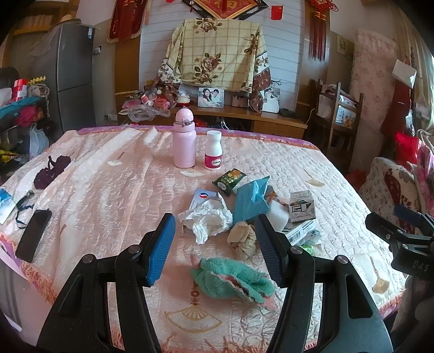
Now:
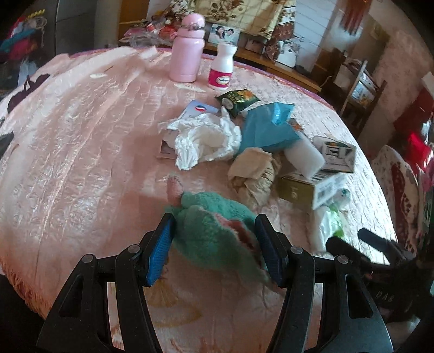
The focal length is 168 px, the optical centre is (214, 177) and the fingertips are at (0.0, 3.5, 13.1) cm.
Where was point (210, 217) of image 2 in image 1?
[217, 277]
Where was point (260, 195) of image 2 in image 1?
[248, 250]
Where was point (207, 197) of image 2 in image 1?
[214, 264]
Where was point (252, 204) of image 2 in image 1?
[244, 256]
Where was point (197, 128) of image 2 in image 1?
[204, 217]
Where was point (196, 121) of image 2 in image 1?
[202, 211]
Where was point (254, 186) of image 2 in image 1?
[243, 245]
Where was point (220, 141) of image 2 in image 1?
[219, 221]
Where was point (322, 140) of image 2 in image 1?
[291, 199]
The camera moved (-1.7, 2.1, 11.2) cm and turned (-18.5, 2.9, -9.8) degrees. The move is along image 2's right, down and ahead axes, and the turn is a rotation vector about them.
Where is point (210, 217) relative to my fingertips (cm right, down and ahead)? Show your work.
Match in image 1: (217, 277)
Lens distortion: too large to triangulate
Depth ≈ 10.2 cm
Right of the camera = (x - centre x) * depth / focal length = (210 - 214) * 10.2 / 168 = -0.2 cm
Down from the camera = (y - centre y) * depth / focal length = (217 - 177) * 10.2 / 168 = 2.4 cm
Offset = (right, down, depth) - fingertips = (-0.2, 2.4, 10.2) - (0.0, 3.5, 13.1) = (-0.2, -1.1, -2.9) cm
Would the fingertips close on that exact spot? maybe
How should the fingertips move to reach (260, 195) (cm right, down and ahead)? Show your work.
Match in image 1: (248, 250)
Lens distortion: too large to triangulate
Depth ≈ 15.9 cm
Right of the camera ≈ 4.5 cm
Down from the camera ≈ 1.8 cm
Offset = (right, down, depth) - fingertips = (4.5, 1.8, 15.9) - (0.0, 3.5, 13.1) = (4.5, -1.7, 2.8) cm
Would the fingertips close on that exact spot? no
